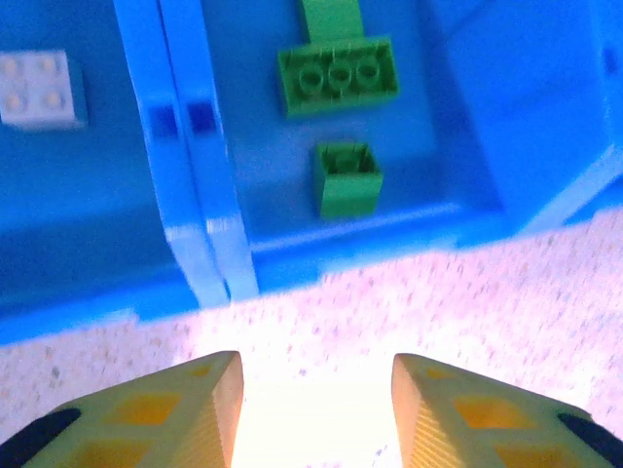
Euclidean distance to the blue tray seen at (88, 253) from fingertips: 16.5 cm.
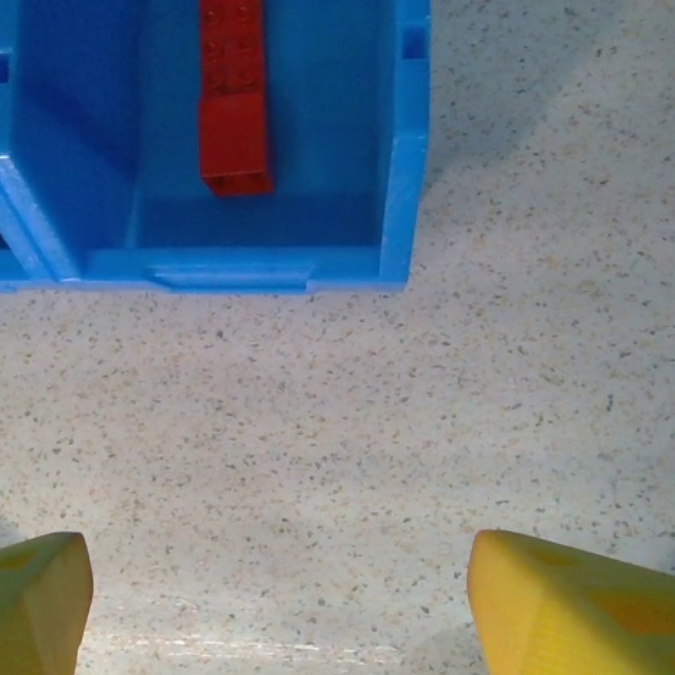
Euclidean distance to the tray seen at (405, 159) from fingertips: 13.6 cm.
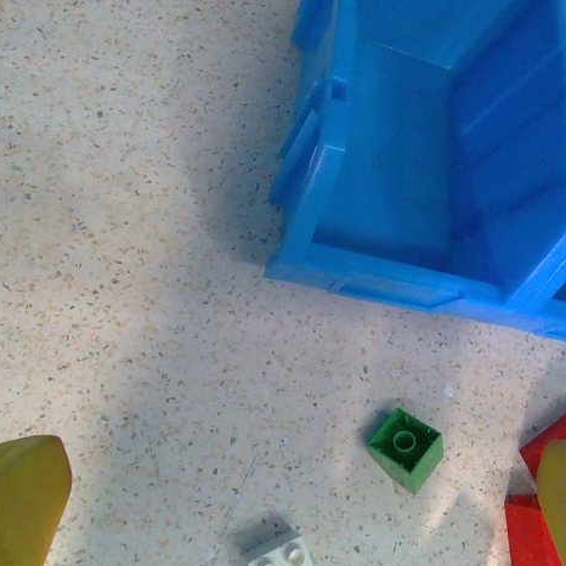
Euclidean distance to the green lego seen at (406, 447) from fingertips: 21.0 cm.
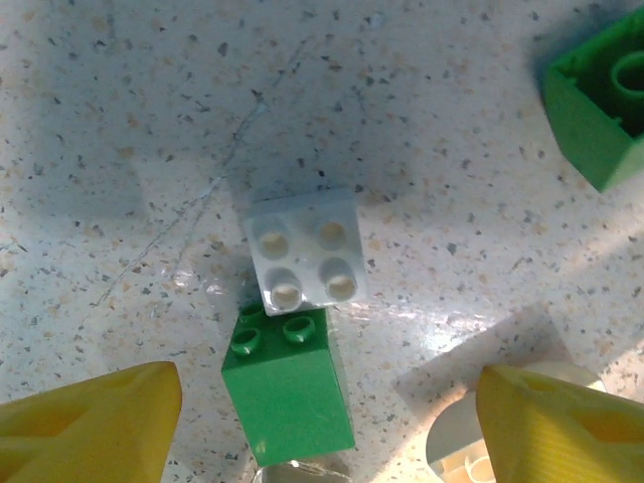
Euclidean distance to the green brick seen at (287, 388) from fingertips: 2.4 cm.
